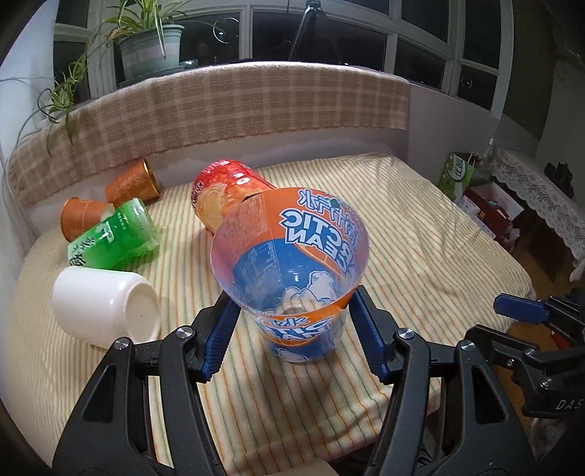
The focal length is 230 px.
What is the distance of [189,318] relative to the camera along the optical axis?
0.184 metres

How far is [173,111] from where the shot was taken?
0.945 ft

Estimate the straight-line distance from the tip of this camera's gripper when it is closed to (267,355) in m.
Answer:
0.077

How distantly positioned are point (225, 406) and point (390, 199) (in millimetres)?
341

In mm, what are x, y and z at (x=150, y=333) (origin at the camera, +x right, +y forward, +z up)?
(-125, 153, -88)

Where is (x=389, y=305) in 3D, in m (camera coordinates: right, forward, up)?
(0.095, 0.201, -0.073)

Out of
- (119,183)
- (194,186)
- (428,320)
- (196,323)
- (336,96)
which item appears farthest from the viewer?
(336,96)

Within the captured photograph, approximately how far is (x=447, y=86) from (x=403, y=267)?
1.957 metres

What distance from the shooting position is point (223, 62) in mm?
824

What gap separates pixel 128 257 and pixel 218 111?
0.862 ft

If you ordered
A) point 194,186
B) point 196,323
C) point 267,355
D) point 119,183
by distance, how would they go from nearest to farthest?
point 196,323, point 267,355, point 194,186, point 119,183

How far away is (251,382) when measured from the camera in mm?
145

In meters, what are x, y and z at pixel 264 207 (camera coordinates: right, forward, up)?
(-0.015, 0.119, 0.013)

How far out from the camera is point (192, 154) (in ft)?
1.156

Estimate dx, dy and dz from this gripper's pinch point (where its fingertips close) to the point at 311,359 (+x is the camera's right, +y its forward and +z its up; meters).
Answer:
(0.015, 0.031, -0.069)

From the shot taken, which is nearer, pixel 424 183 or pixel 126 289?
pixel 126 289

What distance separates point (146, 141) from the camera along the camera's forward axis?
0.981 ft

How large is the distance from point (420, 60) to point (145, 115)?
1.753 m

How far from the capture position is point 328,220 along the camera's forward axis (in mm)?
114

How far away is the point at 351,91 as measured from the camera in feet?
1.223

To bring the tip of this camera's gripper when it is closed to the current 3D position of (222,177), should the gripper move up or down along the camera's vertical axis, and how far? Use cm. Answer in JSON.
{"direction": "up", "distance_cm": 9.0}

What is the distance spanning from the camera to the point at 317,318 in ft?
0.292

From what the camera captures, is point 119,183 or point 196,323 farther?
point 119,183

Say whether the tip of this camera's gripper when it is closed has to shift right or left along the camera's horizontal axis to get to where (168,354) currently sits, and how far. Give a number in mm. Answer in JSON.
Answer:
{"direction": "left", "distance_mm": 43}

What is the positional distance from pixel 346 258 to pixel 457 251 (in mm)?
242

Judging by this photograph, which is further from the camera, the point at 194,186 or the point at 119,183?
the point at 119,183

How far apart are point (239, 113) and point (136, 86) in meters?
0.191
